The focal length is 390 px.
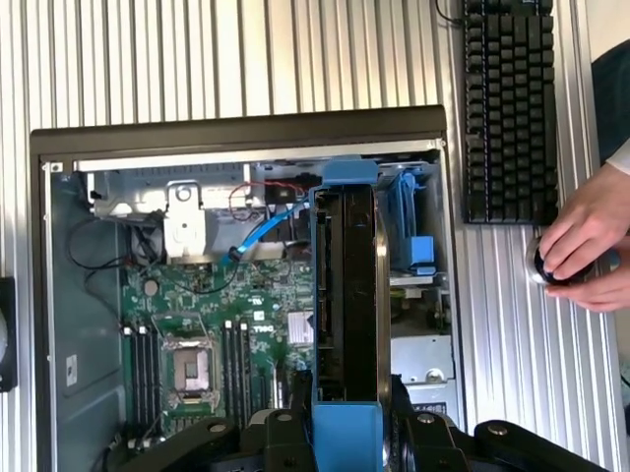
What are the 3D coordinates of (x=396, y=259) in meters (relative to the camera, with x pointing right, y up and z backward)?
(0.096, -0.022, -0.456)

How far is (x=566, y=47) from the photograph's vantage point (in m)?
0.556

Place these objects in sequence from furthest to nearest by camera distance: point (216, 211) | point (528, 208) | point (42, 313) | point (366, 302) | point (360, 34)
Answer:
point (360, 34) → point (528, 208) → point (216, 211) → point (42, 313) → point (366, 302)

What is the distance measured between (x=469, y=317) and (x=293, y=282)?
251 millimetres

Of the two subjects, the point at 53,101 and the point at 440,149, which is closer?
the point at 440,149

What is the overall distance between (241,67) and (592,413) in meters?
0.703

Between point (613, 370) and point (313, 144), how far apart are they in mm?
528

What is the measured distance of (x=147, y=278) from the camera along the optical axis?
0.528 m

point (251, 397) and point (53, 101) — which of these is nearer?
point (251, 397)

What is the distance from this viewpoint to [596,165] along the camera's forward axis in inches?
21.57

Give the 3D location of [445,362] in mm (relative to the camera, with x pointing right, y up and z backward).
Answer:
(128, -119, -375)

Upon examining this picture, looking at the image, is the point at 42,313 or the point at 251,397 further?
the point at 251,397

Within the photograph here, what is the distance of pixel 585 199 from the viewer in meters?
0.452

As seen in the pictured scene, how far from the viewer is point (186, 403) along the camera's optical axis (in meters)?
0.519

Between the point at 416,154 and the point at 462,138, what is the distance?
0.200 metres

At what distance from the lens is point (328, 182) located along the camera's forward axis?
123 millimetres

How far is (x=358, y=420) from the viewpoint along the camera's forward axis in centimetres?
10.9

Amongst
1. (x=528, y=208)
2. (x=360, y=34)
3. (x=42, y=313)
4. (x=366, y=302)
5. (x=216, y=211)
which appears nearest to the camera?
(x=366, y=302)

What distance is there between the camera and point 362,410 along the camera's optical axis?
10.9 cm

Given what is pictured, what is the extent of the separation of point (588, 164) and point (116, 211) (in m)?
0.637

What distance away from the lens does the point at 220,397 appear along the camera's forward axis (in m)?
0.518

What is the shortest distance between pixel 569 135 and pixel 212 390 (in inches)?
24.33

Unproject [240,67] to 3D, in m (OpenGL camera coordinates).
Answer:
(-0.108, 0.254, -0.565)
